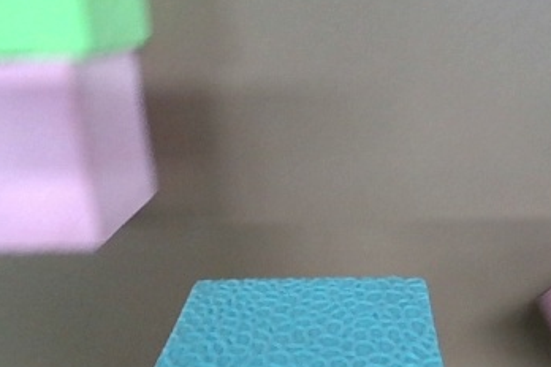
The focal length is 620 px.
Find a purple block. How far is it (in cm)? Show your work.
Pixel: (27, 160)
Edges: (15, 62), (21, 252)
Apparent span = sqrt((21 - 15)**2 + (252 - 62)**2) = 190 px
True span ~ 6.0 cm
Depth = focal length * true span / apparent span = 620 * 6.0 / 190 = 19.6 cm
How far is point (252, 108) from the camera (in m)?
0.25
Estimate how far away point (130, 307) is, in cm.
27.2
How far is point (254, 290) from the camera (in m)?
0.15
